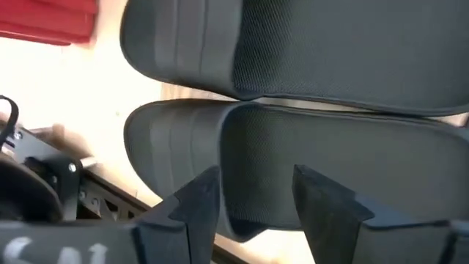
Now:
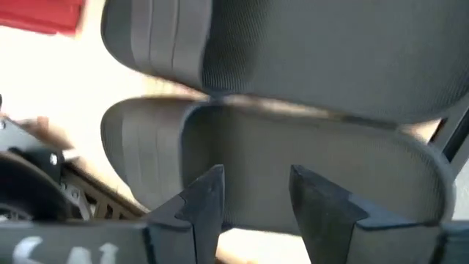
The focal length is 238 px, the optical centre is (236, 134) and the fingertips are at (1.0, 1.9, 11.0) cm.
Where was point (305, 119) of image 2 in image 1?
[343, 116]
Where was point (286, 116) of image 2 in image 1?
[324, 113]
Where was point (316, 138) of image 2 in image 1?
[352, 134]
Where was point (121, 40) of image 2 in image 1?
[141, 49]
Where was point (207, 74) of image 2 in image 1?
[235, 77]
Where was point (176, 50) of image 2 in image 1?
[205, 56]
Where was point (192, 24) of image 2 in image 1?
[222, 29]
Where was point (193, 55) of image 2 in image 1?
[224, 59]
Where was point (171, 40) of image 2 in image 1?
[198, 46]
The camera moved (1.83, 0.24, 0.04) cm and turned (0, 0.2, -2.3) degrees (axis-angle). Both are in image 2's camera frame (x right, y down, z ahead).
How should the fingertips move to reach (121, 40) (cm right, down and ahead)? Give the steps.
Match in image 1: (141, 49)
Lens distortion: small
With the camera's turn undone = (141, 49) rotated by (0, -0.2, 2.3) degrees = (144, 45)
Shift in x = 144 - 121 = 23 px
Pixels from centre = 144 - 236 = -92 px
Depth = (focal length * move right - pixels from centre * move ahead) / shift = (238 * 1.83 - (-92) * 0.04) / 23 = (435.54 - (-3.68)) / 23 = 439.22 / 23 = 19.1 cm
Right of the camera = (x - centre x) * depth / focal length = (121 - 236) * 19.1 / 238 = -9.2 cm
Down from the camera = (y - centre y) * depth / focal length = (40 - 134) * 19.1 / 238 = -7.5 cm
Offset = (right, down, depth) - fingertips = (-9.2, -7.5, 19.1) - (1.0, 1.9, 11.0) = (-10.2, -9.4, 8.1) cm
Would closing now pinch that exact spot? no
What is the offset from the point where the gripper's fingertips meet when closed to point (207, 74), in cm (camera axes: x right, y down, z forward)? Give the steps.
Match in image 1: (235, 77)
Lens distortion: small
With the camera's turn undone = (235, 77) rotated by (0, -0.2, 2.3) degrees = (236, 77)
Shift in x = 236 - 207 = 29 px
Pixels from centre = 236 - 236 = 0 px
Depth = (focal length * move right - pixels from centre * move ahead) / shift = (238 * 1.83 - 0 * 0.04) / 29 = (435.54 - 0) / 29 = 435.54 / 29 = 15.0 cm
Right of the camera = (x - centre x) * depth / focal length = (207 - 236) * 15.0 / 238 = -1.8 cm
Down from the camera = (y - centre y) * depth / focal length = (74 - 134) * 15.0 / 238 = -3.8 cm
Offset = (right, down, depth) - fingertips = (-1.8, -3.8, 15.0) - (1.0, 1.9, 11.0) = (-2.8, -5.7, 4.0) cm
Would closing now pinch that exact spot? no
